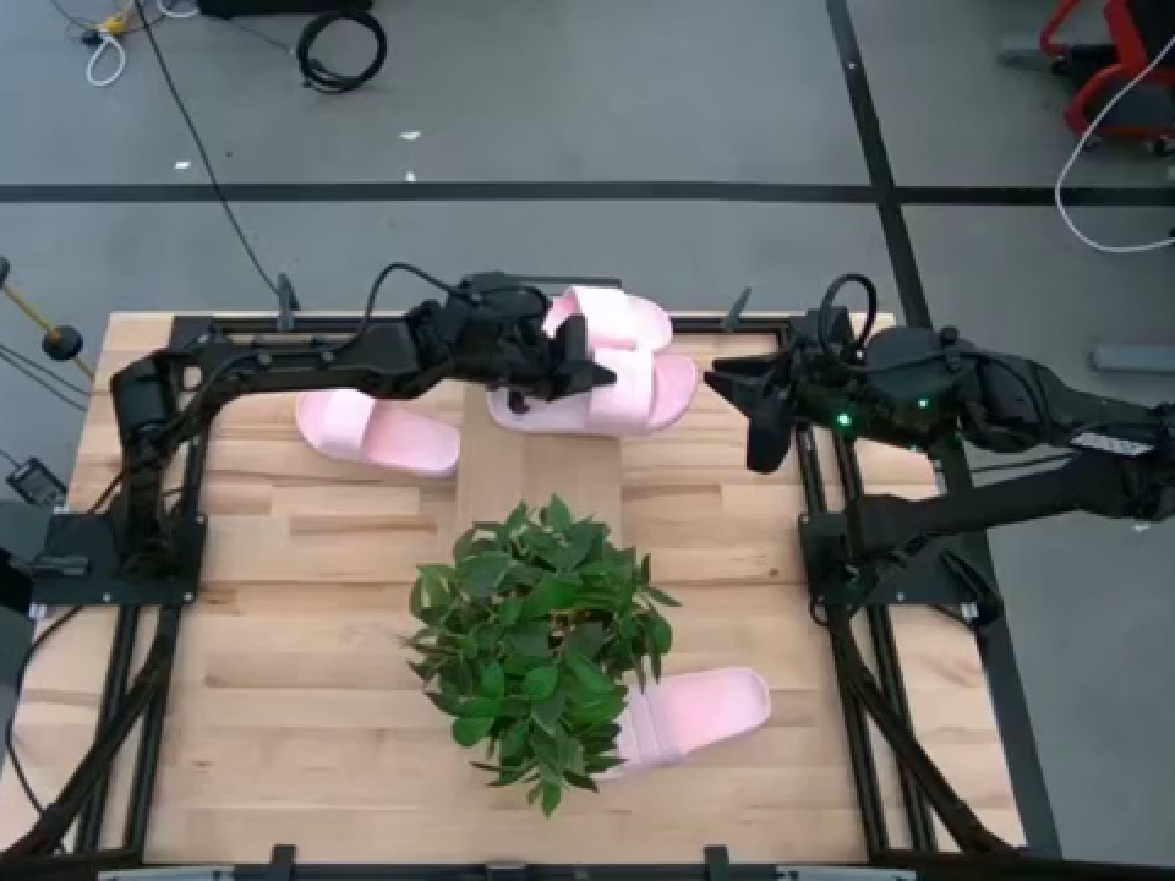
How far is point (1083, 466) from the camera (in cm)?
77.7
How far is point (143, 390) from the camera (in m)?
0.710
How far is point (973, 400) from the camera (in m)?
0.610
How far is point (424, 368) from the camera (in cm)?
79.2
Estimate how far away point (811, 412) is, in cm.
68.8
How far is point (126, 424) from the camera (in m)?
0.696
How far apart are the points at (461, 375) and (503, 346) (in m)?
0.055
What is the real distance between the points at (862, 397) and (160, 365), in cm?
63.6
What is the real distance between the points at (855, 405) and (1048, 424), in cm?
13.9
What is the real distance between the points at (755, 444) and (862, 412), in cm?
9.5
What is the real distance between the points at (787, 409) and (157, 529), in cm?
68.9
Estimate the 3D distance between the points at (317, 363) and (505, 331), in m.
0.212
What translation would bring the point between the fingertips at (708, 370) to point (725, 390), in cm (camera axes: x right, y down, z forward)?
0.9, 2.1, -2.5
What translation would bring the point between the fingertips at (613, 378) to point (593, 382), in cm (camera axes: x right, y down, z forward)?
-2.6, 0.8, -2.5
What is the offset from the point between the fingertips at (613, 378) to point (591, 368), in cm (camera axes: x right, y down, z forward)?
-2.8, -0.9, -2.3
